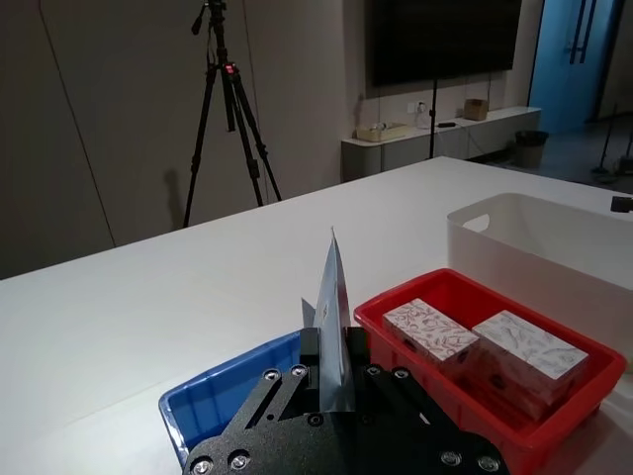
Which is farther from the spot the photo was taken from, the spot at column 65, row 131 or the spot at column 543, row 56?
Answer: Between the spot at column 65, row 131 and the spot at column 543, row 56, the object deeper in the scene is the spot at column 543, row 56.
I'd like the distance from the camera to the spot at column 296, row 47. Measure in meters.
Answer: In this image, the depth of the spot at column 296, row 47 is roughly 2.12 m.
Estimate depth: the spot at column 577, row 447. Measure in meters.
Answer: From the look of it, the spot at column 577, row 447 is 0.37 m from the camera.
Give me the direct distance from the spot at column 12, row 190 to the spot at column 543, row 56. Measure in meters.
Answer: The segment joining the spot at column 12, row 190 and the spot at column 543, row 56 has a length of 4.18 m.
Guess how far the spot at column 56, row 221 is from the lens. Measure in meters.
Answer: The depth of the spot at column 56, row 221 is 1.65 m.
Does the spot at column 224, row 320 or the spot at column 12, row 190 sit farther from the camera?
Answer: Of the spot at column 224, row 320 and the spot at column 12, row 190, the more remote from the camera is the spot at column 12, row 190.
